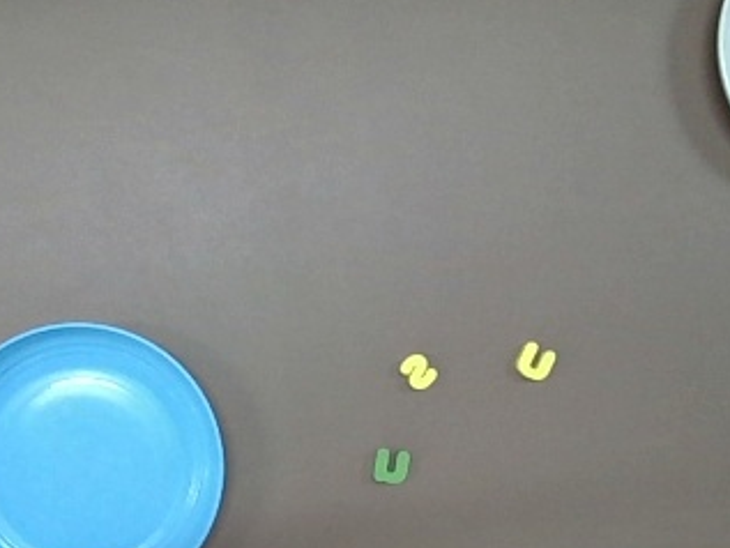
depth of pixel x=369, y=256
64.0cm
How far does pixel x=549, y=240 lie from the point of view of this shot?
66.1cm
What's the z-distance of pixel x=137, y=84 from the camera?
62.1cm
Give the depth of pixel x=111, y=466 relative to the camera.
59.6cm
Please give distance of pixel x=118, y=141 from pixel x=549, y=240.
31.1cm
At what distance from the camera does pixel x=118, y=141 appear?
61.6cm
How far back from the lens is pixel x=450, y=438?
64.2cm
